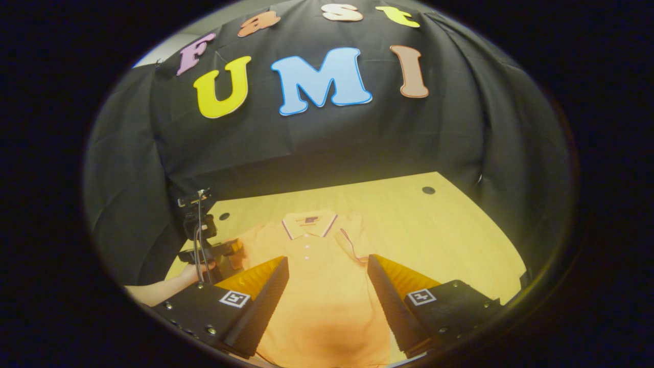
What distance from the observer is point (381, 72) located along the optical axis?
1.515 feet

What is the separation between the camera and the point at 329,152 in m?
0.63

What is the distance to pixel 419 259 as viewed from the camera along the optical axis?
1.013 ft

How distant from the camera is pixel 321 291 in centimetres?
27.9

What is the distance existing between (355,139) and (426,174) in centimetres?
39.1

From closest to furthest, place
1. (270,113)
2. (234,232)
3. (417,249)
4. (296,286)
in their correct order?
(296,286) < (417,249) < (234,232) < (270,113)

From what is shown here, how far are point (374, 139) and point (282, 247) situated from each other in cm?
54.8

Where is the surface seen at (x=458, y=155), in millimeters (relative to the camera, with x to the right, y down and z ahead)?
(659, -186, 611)

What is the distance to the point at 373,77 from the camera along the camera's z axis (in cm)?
47.6

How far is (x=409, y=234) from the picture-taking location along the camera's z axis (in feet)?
1.28

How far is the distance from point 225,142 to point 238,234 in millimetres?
451

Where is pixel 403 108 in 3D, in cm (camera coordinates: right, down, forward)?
(31.0, -36.8, 53.9)

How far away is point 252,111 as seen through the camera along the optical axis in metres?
0.54

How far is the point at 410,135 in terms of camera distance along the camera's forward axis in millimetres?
599

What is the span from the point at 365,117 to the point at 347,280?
60.6 centimetres

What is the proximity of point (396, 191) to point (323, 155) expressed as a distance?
0.33 meters

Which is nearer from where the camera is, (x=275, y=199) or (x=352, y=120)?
(x=352, y=120)

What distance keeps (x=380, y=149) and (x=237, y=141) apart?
0.60m

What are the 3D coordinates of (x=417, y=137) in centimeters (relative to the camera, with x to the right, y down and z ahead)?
(39.3, -24.9, 60.1)

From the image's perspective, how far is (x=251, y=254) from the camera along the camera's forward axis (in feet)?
1.26

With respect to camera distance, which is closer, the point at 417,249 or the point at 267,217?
the point at 417,249

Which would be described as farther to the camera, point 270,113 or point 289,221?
point 270,113

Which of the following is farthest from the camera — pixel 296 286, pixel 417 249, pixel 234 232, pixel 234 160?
pixel 234 160
